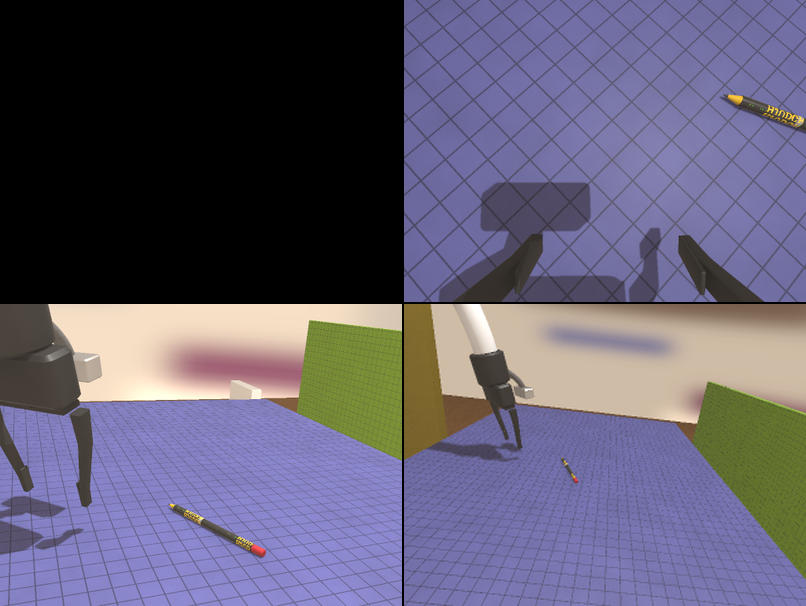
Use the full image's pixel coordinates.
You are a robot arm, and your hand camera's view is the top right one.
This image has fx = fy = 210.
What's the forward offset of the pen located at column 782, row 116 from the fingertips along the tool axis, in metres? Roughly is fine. 0.04 metres more.
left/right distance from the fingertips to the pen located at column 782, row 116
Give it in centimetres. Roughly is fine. Best guess: 12 centimetres right.
